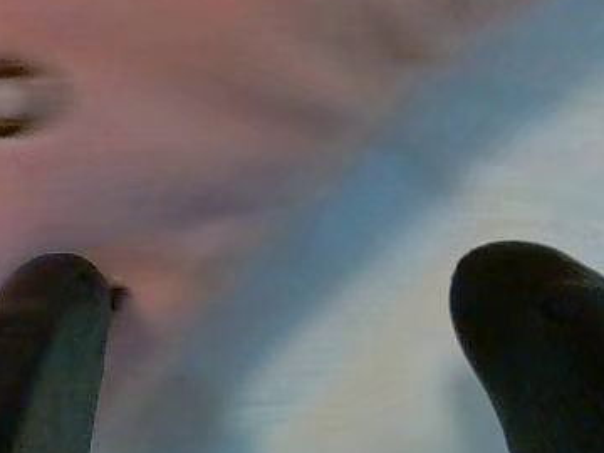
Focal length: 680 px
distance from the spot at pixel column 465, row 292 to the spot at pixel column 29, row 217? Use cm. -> 6.5
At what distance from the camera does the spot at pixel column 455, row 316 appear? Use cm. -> 11.0
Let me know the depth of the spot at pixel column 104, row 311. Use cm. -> 8.8
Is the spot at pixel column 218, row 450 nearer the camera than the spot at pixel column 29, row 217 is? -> no
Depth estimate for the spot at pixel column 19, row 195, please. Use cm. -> 9.3
